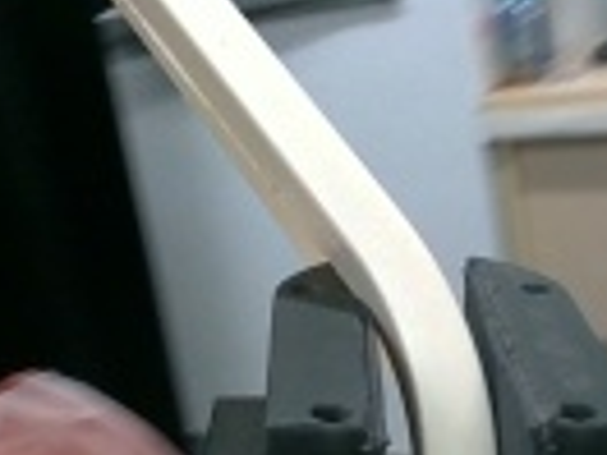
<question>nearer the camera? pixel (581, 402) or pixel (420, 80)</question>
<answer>pixel (581, 402)</answer>
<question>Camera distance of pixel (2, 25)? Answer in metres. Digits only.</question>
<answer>1.62</answer>
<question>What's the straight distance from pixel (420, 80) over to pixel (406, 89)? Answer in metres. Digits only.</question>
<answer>0.03</answer>
